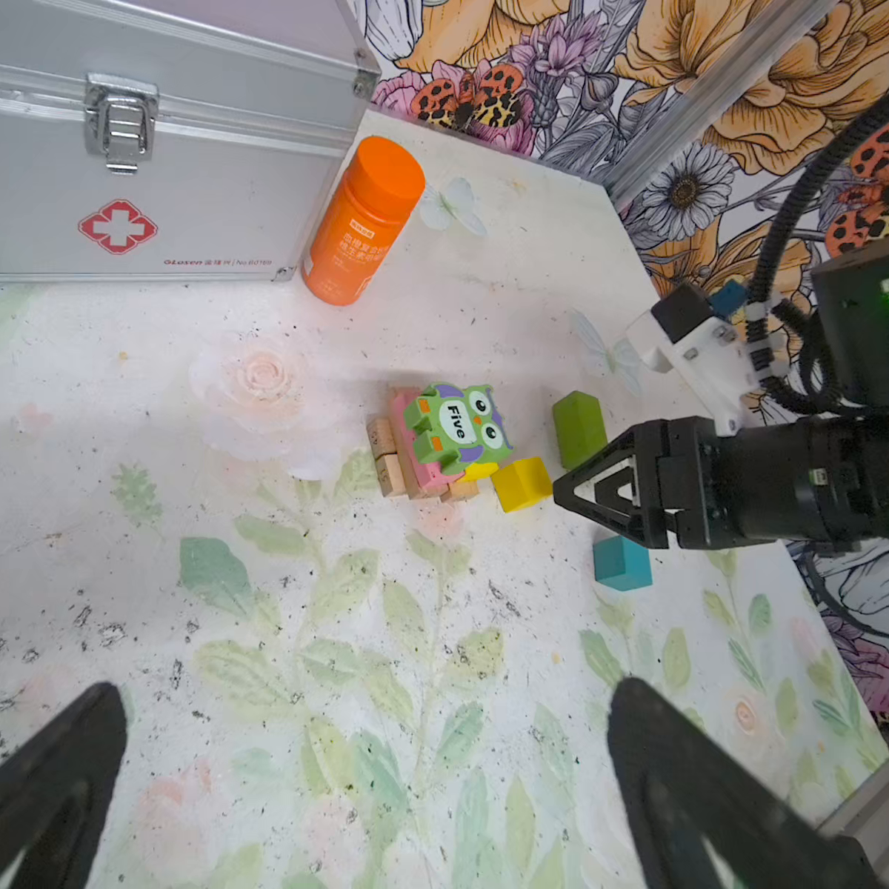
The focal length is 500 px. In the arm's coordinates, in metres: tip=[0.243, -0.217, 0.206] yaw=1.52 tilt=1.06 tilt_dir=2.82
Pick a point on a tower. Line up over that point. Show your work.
Tower: pixel (450, 443)
Where the gripper would land: (193, 735)
Error right in the picture ≈ 0.119 m
Error up in the picture ≈ 0.146 m
Picture right, in the arm's axes = (cos(yaw), sin(yaw)) = (cos(1.52), sin(1.52)) = (0.051, 0.999)
Picture up, in the arm's axes = (-sin(yaw), cos(yaw)) = (-0.999, 0.051)
Move = error right * picture right + error up * picture up = 0.119 * (0.051, 0.999) + 0.146 * (-0.999, 0.051) = (-0.140, 0.126) m
Target = tip + move = (0.243, -0.217) + (-0.140, 0.126) = (0.103, -0.091) m
Length of the move = sqrt((-0.140)^2 + 0.126^2) = 0.188 m
Already lined up (within 0.02 m)? 0.188 >= 0.02, so no
